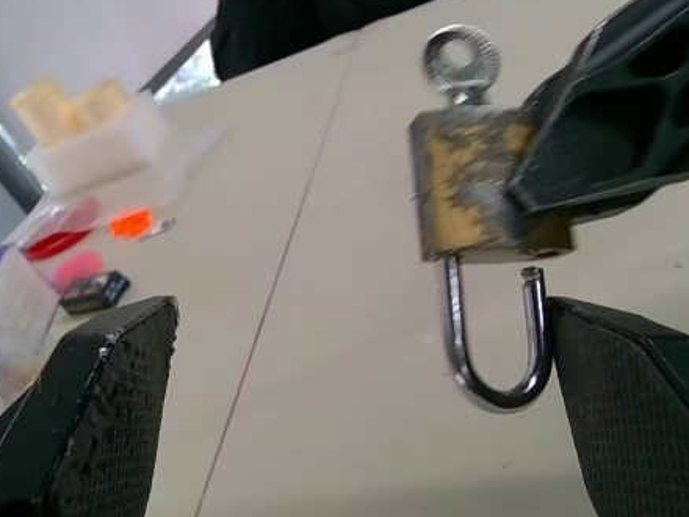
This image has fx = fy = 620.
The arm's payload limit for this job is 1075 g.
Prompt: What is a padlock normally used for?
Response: It is used to fasten things shut so others can't open them.

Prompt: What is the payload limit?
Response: 1075 g

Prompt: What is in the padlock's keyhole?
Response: Key

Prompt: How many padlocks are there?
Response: There is one padlock.

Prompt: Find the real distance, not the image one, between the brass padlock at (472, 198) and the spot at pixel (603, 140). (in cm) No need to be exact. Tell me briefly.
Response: About 2 centimetres, straight-line.

